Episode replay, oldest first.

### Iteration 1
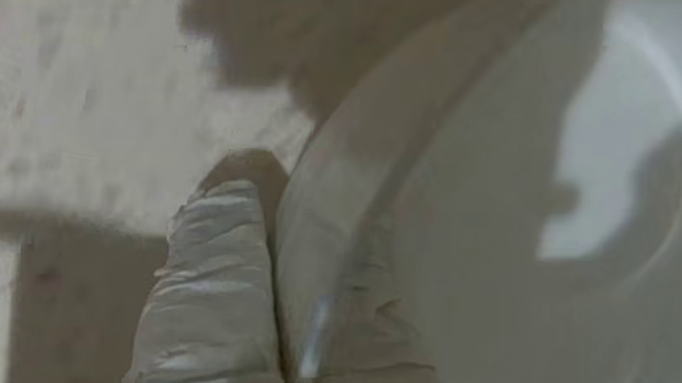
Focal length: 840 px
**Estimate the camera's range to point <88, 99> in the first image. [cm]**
15.0cm.


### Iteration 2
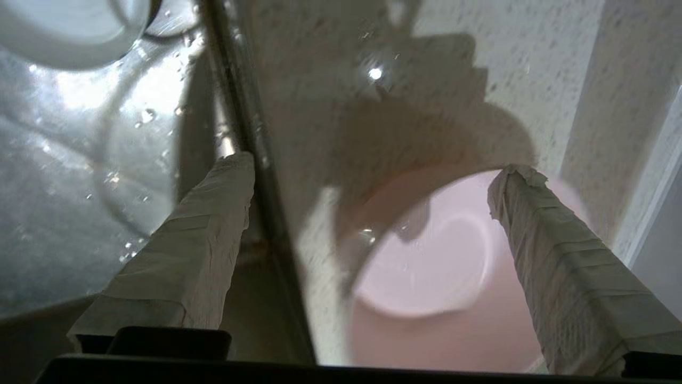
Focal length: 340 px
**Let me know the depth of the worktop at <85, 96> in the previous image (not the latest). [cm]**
15.0cm.

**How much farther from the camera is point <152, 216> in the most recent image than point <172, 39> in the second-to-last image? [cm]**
19.1cm.

